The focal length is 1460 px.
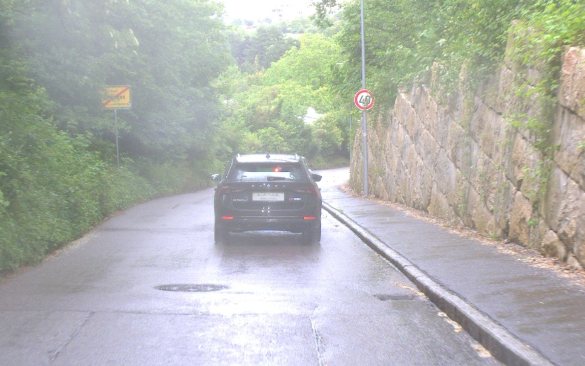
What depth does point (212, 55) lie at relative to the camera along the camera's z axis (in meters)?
55.0

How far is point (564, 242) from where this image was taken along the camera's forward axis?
55.7 ft

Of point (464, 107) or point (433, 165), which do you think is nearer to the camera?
point (464, 107)

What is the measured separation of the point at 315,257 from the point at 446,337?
8586mm

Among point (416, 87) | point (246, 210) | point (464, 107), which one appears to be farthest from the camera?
point (416, 87)

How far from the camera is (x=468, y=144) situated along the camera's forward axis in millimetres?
25655

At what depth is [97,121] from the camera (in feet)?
114

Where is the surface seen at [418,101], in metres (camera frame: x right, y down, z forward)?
(3.13, -2.00, 36.28)

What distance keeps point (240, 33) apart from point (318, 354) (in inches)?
1861

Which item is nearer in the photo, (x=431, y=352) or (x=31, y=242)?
(x=431, y=352)

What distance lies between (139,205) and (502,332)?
26.6 meters

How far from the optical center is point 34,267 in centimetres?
1894

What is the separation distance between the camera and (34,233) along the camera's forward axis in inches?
749

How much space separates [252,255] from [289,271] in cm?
388

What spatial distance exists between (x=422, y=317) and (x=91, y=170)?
1779 centimetres

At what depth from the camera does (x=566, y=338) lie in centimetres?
1082

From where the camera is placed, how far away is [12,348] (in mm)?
11173

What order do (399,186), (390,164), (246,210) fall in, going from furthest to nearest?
(390,164), (399,186), (246,210)

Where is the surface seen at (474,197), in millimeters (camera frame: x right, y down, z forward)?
(3049, 235, 24409)

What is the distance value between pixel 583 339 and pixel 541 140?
30.7 feet

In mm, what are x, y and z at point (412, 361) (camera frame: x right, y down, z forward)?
(909, 1342, 11096)

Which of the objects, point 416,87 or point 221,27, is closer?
point 416,87

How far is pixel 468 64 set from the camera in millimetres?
26713
